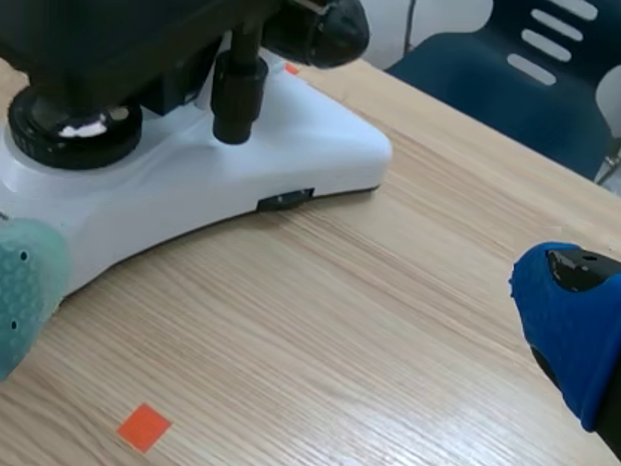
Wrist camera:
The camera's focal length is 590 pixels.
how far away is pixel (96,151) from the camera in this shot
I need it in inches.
11.4
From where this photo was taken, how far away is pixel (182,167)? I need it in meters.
0.328
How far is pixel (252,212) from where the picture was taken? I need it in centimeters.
40.4
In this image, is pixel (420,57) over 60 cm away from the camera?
yes
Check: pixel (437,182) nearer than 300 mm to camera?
no
